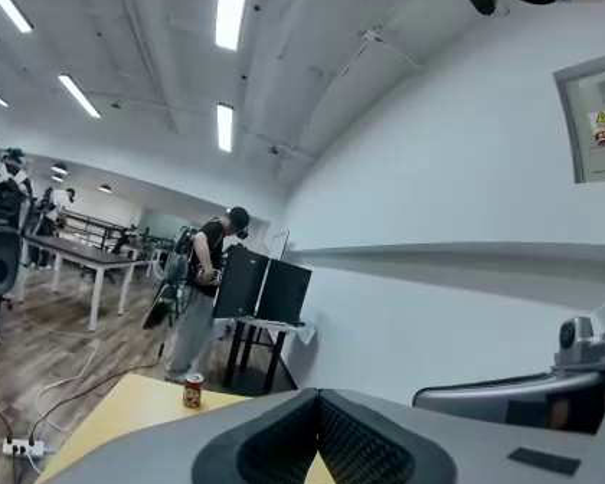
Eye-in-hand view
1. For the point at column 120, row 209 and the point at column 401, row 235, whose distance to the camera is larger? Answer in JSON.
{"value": "point at column 120, row 209"}
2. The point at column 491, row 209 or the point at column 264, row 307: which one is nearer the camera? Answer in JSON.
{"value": "point at column 491, row 209"}
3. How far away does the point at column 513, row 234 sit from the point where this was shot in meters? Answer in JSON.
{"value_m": 0.555}
